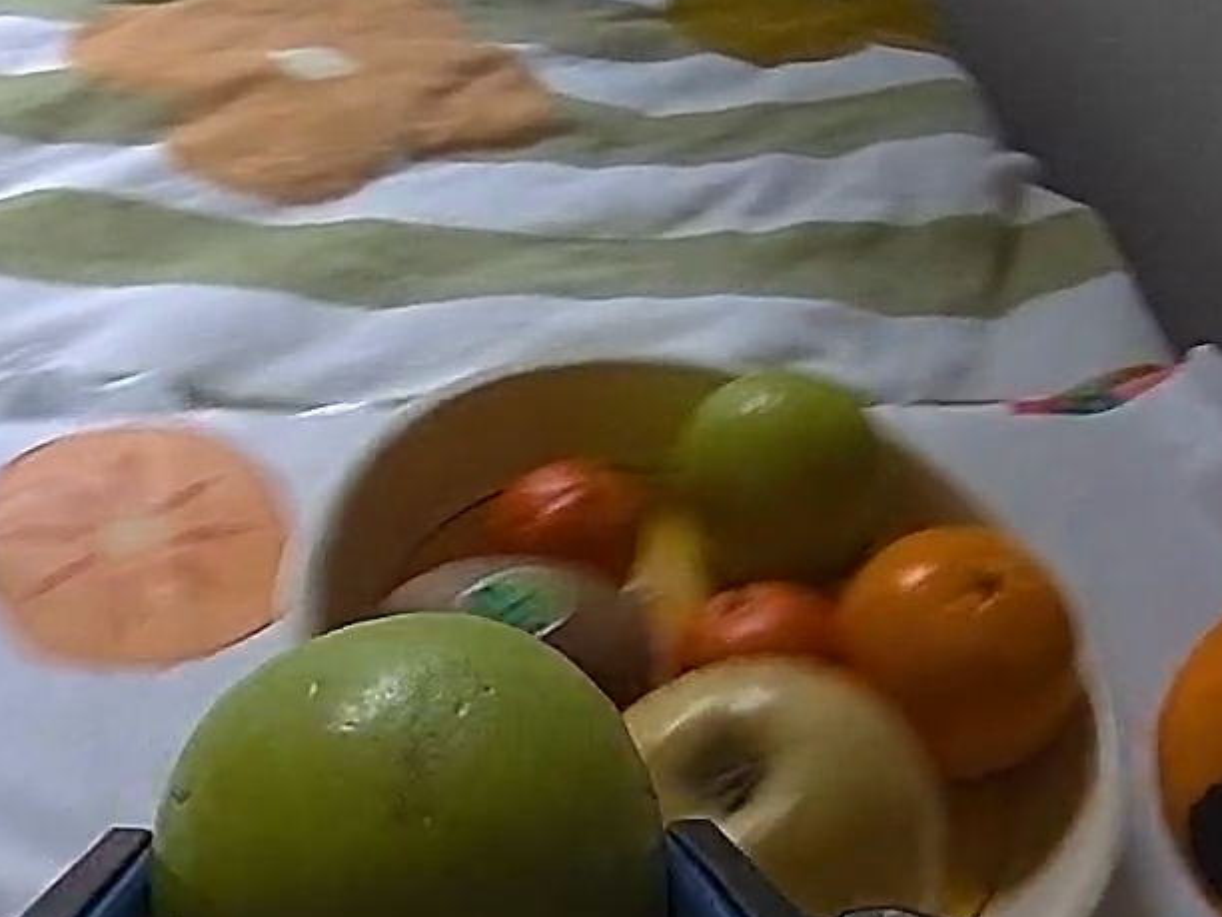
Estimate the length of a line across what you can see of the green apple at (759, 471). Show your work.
True size ≈ 4.9 cm
Endpoints: (672, 446), (866, 503)
Size in the image = √((866 - 672)² + (503 - 446)²) = 202 px
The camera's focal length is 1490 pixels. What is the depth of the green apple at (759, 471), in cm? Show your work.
Depth = focal length × true size / size in the image = 1490 × 4.9 / 202 = 36.1 cm
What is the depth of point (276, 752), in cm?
12.6
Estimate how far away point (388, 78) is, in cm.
86.6
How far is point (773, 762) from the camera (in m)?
0.254
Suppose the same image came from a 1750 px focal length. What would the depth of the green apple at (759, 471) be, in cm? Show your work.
Depth = focal length × true size / size in the image = 1750 × 4.9 / 202 = 42.5 cm
